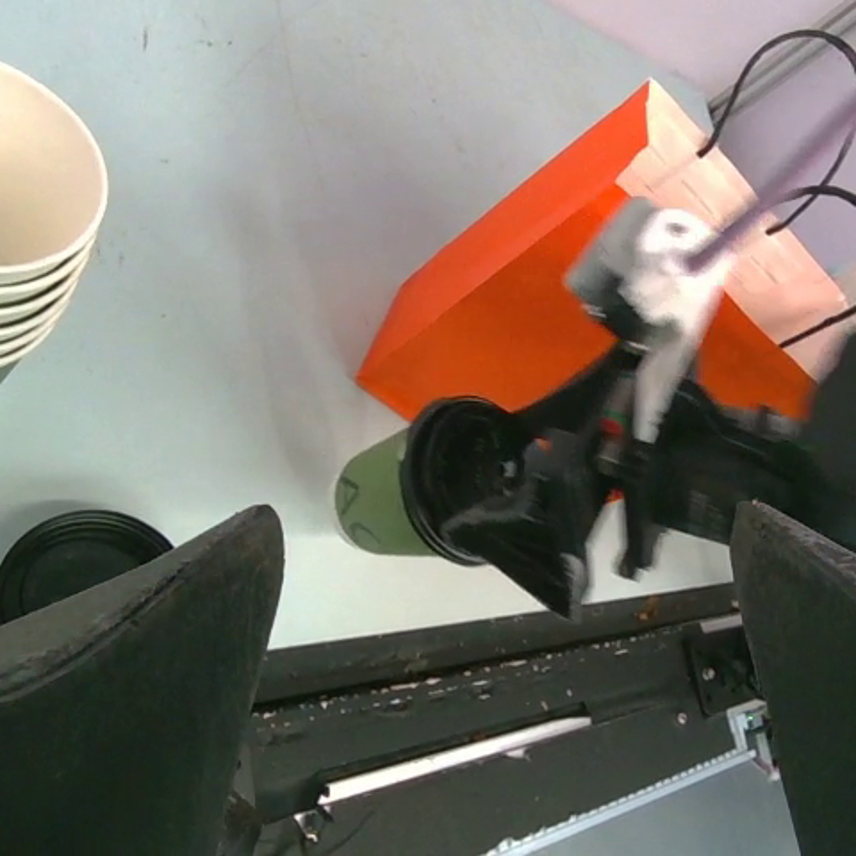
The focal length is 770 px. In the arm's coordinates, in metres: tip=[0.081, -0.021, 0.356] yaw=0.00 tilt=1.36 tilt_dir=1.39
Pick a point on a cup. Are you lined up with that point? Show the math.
Cup: pixel (444, 462)
Spot straight below the gripper: (93, 677)
Offset right in the picture ≈ 0.112 m
Offset up in the picture ≈ 0.099 m
Picture right, in the arm's axes = (cos(yaw), sin(yaw)) = (cos(0.00), sin(0.00)) = (1.000, 0.000)
Picture up, in the arm's axes = (-sin(yaw), cos(yaw)) = (0.000, 1.000)
Move = offset right * picture right + offset up * picture up = 0.112 * (1.000, 0.000) + 0.099 * (0.000, 1.000) = (0.112, 0.099) m
Target = tip + move = (0.081, -0.021) + (0.112, 0.099) = (0.193, 0.078) m
Length of the move = sqrt(0.112^2 + 0.099^2) = 0.149 m
Lined up (within 0.02 m)? 0.149 >= 0.02, so no
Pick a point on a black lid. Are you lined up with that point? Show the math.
Black lid: pixel (82, 548)
Spot straight below the gripper: (93, 677)
Offset right in the picture ≈ -0.020 m
Offset up in the picture ≈ 0.063 m
Picture right, in the arm's axes = (cos(yaw), sin(yaw)) = (cos(0.00), sin(0.00)) = (1.000, 0.000)
Picture up, in the arm's axes = (-sin(yaw), cos(yaw)) = (0.000, 1.000)
Move = offset right * picture right + offset up * picture up = -0.020 * (1.000, 0.000) + 0.063 * (0.000, 1.000) = (-0.020, 0.063) m
Target = tip + move = (0.081, -0.021) + (-0.020, 0.063) = (0.061, 0.042) m
Length of the move = sqrt((-0.020)^2 + 0.063^2) = 0.066 m
Lined up (within 0.02 m)? 0.066 >= 0.02, so no
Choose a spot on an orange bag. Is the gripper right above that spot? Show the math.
Orange bag: pixel (491, 334)
Spot straight below the gripper: (93, 677)
Offset right in the picture ≈ 0.164 m
Offset up in the picture ≈ 0.208 m
Picture right, in the arm's axes = (cos(yaw), sin(yaw)) = (cos(0.00), sin(0.00)) = (1.000, 0.000)
Picture up, in the arm's axes = (-sin(yaw), cos(yaw)) = (0.000, 1.000)
Move = offset right * picture right + offset up * picture up = 0.164 * (1.000, 0.000) + 0.208 * (0.000, 1.000) = (0.164, 0.208) m
Target = tip + move = (0.081, -0.021) + (0.164, 0.208) = (0.245, 0.187) m
Length of the move = sqrt(0.164^2 + 0.208^2) = 0.265 m
Lined up (within 0.02 m)? 0.265 >= 0.02, so no
